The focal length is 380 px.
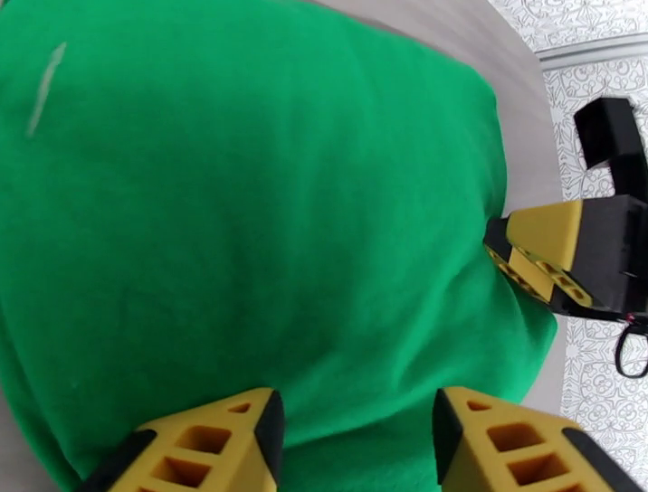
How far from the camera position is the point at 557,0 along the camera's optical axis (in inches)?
11.90

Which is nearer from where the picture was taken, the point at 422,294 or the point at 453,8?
the point at 422,294

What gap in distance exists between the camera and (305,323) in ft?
0.35

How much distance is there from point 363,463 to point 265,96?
0.12 metres

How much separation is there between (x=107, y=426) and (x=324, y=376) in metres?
0.07

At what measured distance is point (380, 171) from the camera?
5.45 inches

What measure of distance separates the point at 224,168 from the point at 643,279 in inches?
7.79

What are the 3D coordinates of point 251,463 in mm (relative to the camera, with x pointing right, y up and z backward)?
(-15, -44, -66)

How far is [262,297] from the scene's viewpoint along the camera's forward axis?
99mm

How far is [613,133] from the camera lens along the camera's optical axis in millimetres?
169

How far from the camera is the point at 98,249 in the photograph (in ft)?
0.23

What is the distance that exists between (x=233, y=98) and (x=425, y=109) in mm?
105

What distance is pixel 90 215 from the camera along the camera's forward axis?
0.07 metres

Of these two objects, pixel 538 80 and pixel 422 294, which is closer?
pixel 422 294

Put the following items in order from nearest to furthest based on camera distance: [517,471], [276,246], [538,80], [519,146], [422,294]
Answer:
[517,471], [276,246], [422,294], [519,146], [538,80]

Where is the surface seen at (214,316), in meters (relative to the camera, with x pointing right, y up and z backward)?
(-0.026, -0.017, -0.089)

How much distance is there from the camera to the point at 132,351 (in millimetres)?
74

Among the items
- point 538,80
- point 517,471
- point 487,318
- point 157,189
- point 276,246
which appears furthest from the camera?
point 538,80

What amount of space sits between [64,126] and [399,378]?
0.13 metres

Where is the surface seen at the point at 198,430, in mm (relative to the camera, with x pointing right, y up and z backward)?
(-28, -41, -72)

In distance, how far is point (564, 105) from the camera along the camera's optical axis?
0.51 meters

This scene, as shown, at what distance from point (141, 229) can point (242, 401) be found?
0.04 m

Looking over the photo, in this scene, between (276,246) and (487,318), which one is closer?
(276,246)
